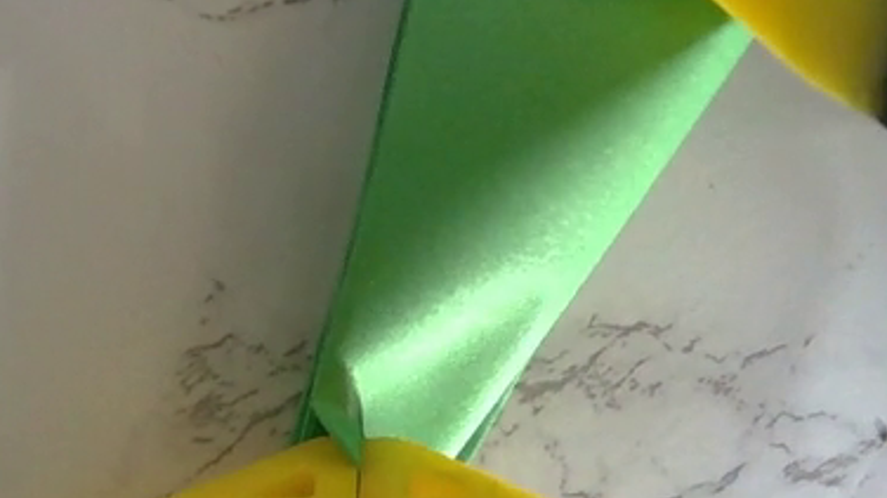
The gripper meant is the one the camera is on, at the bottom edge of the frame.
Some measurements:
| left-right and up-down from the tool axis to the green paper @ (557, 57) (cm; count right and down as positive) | (+2.1, -3.8) |
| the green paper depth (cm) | 9.7 |
